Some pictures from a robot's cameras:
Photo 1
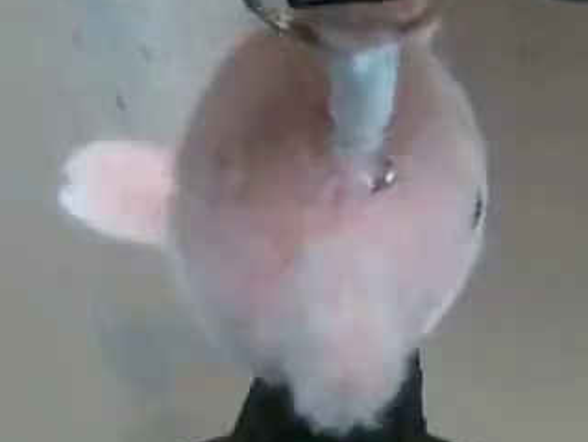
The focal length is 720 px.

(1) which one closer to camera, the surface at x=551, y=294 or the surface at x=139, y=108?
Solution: the surface at x=139, y=108
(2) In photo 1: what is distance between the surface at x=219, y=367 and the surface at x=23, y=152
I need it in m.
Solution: 0.175 m
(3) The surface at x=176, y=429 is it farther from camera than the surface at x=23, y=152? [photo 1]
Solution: yes
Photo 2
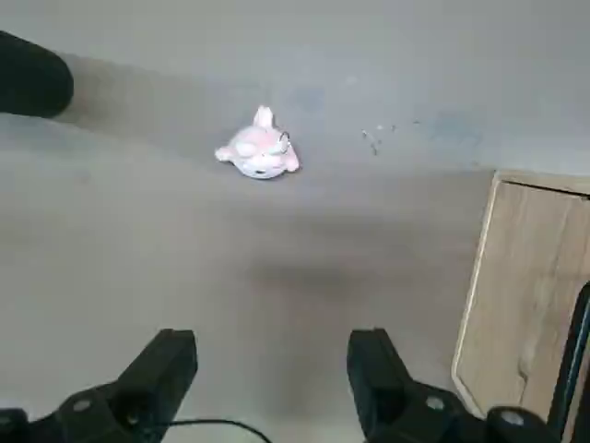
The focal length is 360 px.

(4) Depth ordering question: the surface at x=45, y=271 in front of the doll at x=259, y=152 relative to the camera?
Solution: no
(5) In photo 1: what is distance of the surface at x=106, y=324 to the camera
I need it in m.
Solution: 0.453 m
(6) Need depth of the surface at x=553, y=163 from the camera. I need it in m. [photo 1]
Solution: 0.413 m
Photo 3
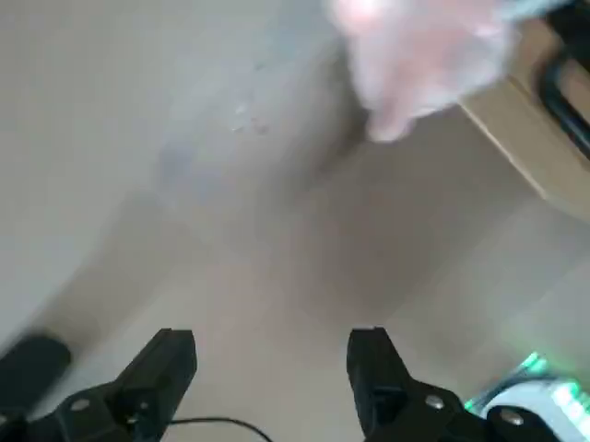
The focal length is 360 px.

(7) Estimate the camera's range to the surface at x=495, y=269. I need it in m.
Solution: 0.501 m
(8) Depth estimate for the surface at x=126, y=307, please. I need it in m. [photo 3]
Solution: 0.510 m
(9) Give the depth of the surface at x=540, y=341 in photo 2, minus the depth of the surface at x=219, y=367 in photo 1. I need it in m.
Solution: -0.092 m
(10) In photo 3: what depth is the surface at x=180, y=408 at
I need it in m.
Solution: 0.584 m
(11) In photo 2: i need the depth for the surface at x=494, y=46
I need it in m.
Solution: 0.474 m
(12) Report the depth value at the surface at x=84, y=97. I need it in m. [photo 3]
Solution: 0.405 m
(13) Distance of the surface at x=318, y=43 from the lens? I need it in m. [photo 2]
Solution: 0.481 m
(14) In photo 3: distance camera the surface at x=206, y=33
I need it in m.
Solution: 0.384 m
